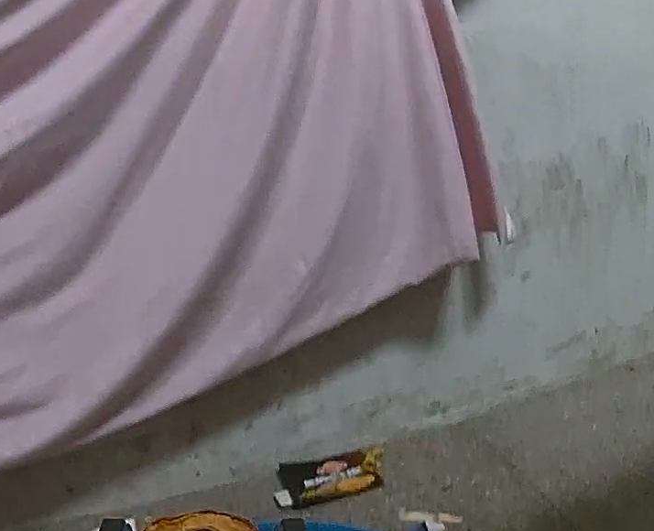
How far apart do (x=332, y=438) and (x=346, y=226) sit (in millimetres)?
461

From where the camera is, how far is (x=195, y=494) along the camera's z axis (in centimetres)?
108.8

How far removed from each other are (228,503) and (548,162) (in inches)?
39.96

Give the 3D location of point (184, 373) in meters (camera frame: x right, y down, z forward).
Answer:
(-0.256, 0.193, 0.979)

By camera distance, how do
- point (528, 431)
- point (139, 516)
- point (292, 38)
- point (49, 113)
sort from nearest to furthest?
point (49, 113), point (292, 38), point (139, 516), point (528, 431)

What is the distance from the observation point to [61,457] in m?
1.013

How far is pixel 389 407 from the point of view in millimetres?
1191

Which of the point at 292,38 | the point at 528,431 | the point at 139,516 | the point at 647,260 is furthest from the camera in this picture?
the point at 647,260

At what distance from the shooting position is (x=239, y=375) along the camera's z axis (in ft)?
3.319

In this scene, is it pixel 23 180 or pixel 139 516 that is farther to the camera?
pixel 139 516

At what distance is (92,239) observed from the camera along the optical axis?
92.6 centimetres

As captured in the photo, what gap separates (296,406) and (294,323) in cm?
21.9

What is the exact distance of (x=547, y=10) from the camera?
114.6 cm

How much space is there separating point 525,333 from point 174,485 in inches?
33.92

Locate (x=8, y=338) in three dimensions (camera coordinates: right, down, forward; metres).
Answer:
(-0.563, 0.114, 0.885)

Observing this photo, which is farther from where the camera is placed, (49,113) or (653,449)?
(653,449)

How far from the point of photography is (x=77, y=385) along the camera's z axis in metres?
0.913

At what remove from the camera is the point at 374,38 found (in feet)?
3.239

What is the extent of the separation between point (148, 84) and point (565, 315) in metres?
1.028

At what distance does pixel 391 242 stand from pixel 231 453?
0.541m

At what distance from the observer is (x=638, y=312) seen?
134.0 cm

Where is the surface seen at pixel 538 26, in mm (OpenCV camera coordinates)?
(500, -558, 1145)
